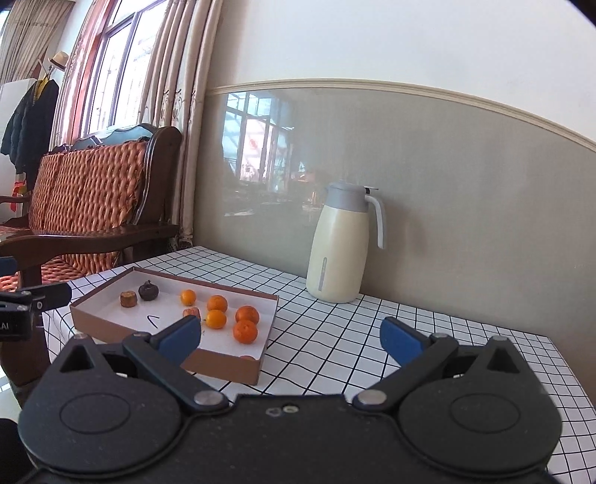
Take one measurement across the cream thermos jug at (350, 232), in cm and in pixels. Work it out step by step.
True size ≈ 27.4 cm
Edges: (334, 302), (362, 185)
Size in the image = √((362 − 334)² + (302 − 185)²) = 120 px
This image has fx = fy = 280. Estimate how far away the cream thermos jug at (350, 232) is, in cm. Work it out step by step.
Depth = focal length × true size / size in the image = 280 × 27.4 / 120 = 63.9 cm
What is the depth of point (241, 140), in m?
0.841
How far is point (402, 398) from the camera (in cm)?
5.6
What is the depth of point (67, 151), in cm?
120.5
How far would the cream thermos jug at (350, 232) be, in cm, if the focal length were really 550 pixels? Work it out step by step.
Depth = focal length × true size / size in the image = 550 × 27.4 / 120 = 125.6 cm
